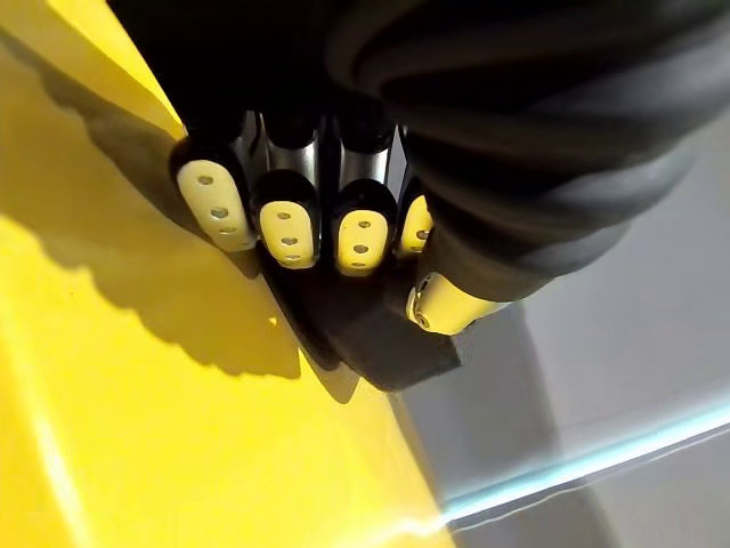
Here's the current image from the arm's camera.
Prompt: I want the one farther from the camera, the spot at pixel <122, 387> or the spot at pixel <10, 493>.
Response: the spot at pixel <122, 387>

Prompt: Depth of the spot at pixel <237, 179> from the viewer?
Response: ~86 millimetres

Prompt: camera to the spot at pixel <189, 437> distance pls
Response: ~77 millimetres

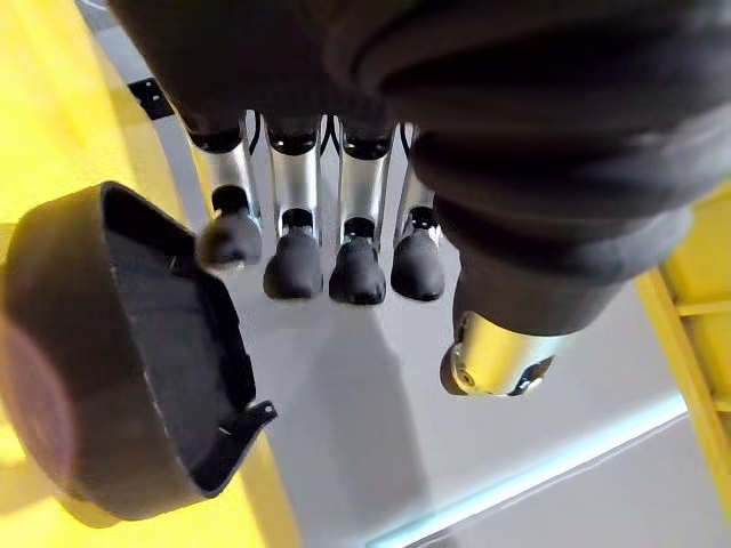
Prompt: I want the one farther from the camera, the spot at pixel <103, 421> or the spot at pixel <562, 280>.
Response: the spot at pixel <103, 421>

Prompt: Depth of the spot at pixel <98, 405> from the viewer?
Response: ~107 millimetres

Prompt: camera to the spot at pixel <30, 268> distance pls
Response: ~116 millimetres

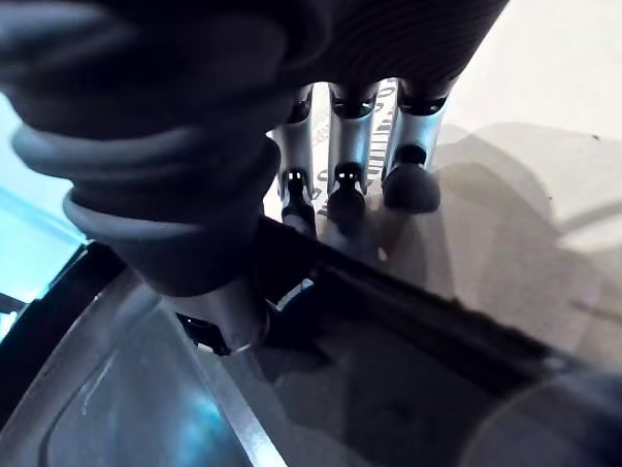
Prompt: I want the one farther from the camera, the spot at pixel <401, 446> or the spot at pixel <329, 224>.
Response: the spot at pixel <329, 224>

Prompt: Depth of the spot at pixel <541, 429> from the viewer?
Response: ~82 millimetres

Prompt: camera to the spot at pixel <358, 453> distance pls
Response: ~88 millimetres

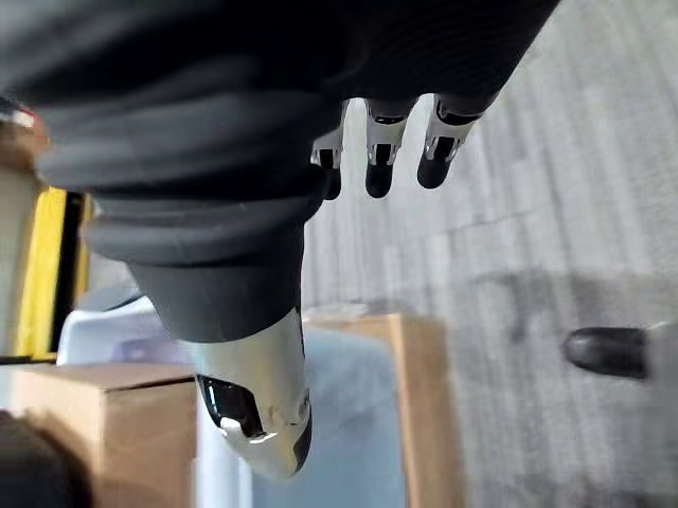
Prompt: I want the one farther from the camera, the spot at pixel <384, 451> or the spot at pixel <635, 279>.
Response: the spot at pixel <635, 279>

Prompt: Depth of the spot at pixel <451, 73> from the viewer?
Response: ~62 millimetres

Prompt: camera to the spot at pixel <144, 460> distance pls
Response: ~190 millimetres

